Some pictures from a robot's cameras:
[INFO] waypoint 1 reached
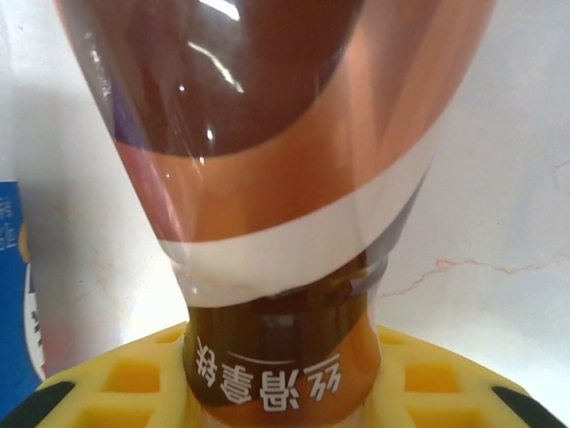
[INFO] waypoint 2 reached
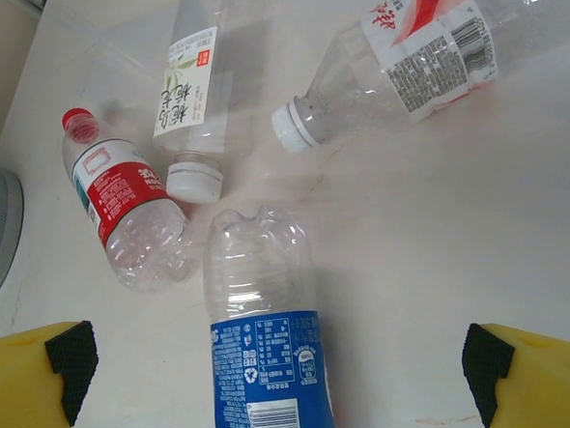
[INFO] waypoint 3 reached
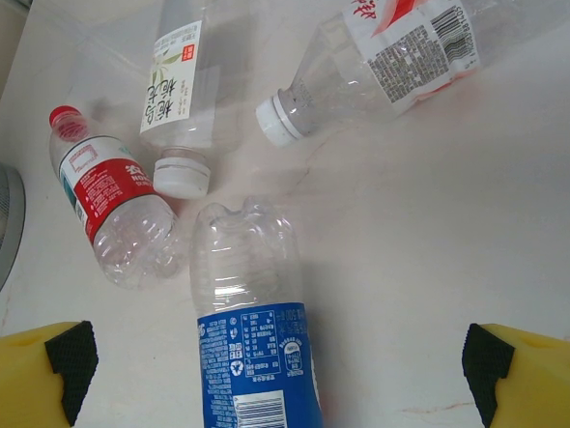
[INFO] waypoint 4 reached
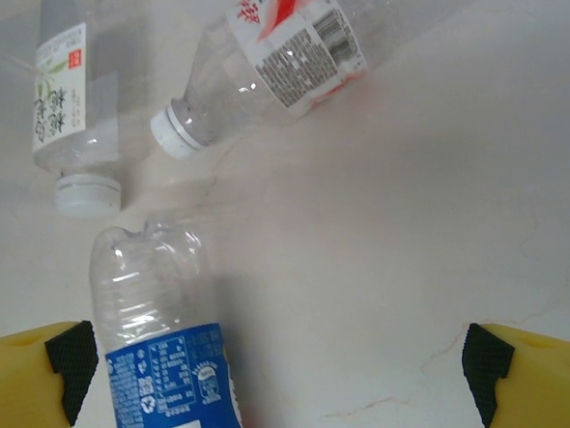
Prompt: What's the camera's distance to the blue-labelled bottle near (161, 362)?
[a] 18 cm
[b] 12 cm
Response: [a]

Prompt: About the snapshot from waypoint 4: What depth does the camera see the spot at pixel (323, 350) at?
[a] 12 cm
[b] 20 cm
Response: [b]

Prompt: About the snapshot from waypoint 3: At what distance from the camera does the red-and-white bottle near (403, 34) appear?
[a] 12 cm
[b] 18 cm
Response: [b]

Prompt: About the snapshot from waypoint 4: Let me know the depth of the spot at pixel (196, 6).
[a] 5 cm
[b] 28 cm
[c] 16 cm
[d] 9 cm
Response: [b]

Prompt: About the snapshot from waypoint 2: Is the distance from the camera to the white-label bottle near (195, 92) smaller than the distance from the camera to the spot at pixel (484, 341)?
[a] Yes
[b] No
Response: [b]

